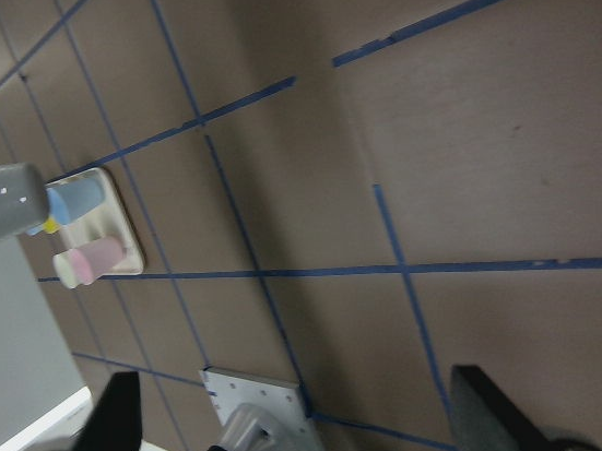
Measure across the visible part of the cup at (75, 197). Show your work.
Actual span ≈ 6.7 cm
Endpoints: (72, 182), (80, 217)
Span in the image = √((80 − 72)² + (217 − 182)²) = 36 px
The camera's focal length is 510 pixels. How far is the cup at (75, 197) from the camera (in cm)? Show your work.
Distance from the camera = focal length × actual span / span in the image = 510 × 6.7 / 36 = 94.9 cm
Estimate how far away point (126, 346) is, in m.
1.194
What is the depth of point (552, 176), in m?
0.430
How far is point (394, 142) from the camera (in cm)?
51.7
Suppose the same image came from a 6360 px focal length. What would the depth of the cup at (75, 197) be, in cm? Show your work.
Distance from the camera = focal length × actual span / span in the image = 6360 × 6.7 / 36 = 1183.7 cm
